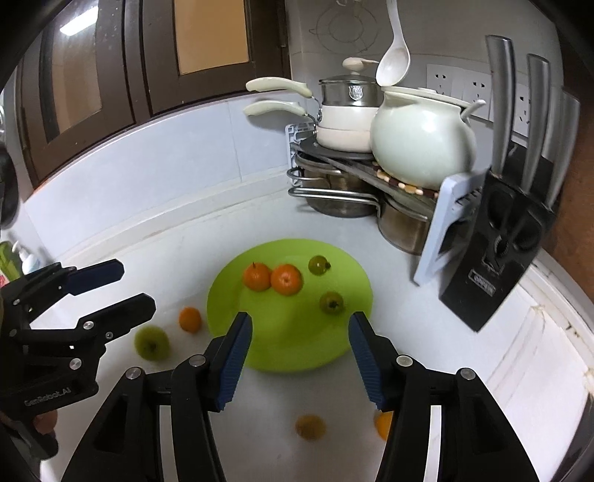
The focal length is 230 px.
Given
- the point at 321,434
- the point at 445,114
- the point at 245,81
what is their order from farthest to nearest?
the point at 245,81, the point at 445,114, the point at 321,434

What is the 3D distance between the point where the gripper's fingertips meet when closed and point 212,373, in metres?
0.07

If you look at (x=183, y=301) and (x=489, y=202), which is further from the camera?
(x=183, y=301)

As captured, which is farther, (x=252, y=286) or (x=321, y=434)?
(x=252, y=286)

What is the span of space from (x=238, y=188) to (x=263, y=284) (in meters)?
0.30

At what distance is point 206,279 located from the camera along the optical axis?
35.0cm

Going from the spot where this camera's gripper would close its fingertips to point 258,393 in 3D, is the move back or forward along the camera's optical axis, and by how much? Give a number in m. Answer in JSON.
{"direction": "forward", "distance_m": 0.085}

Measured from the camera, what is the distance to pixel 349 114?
335 mm

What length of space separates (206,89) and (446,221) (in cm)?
54.9

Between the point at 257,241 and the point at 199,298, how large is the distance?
15.3 cm

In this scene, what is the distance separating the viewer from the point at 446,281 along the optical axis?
310 millimetres

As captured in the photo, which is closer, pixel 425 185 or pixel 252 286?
pixel 425 185

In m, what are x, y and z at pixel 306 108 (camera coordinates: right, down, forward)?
(0.014, -0.348, 0.463)

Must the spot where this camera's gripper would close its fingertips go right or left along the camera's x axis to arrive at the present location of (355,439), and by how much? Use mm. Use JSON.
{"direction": "right", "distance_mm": 53}

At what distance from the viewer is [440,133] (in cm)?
19.6

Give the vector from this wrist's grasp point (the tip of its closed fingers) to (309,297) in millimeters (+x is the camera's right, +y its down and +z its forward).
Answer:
(11, 21, 177)

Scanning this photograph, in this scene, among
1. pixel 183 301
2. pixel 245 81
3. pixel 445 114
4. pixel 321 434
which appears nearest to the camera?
pixel 321 434

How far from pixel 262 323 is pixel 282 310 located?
0.105ft

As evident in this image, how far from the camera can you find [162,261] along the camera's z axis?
393 mm

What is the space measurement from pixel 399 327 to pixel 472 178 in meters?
0.21

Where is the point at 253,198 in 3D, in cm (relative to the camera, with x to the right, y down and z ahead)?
(-11.7, -14.1, 54.5)

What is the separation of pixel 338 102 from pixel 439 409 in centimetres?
48.6

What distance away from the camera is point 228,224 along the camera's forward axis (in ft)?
1.55

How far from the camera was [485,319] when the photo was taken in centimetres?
21.5

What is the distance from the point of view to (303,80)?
0.43 meters

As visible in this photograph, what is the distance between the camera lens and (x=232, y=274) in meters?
0.33

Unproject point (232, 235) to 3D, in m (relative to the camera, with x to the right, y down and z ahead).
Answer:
(-0.133, -0.038, 0.437)
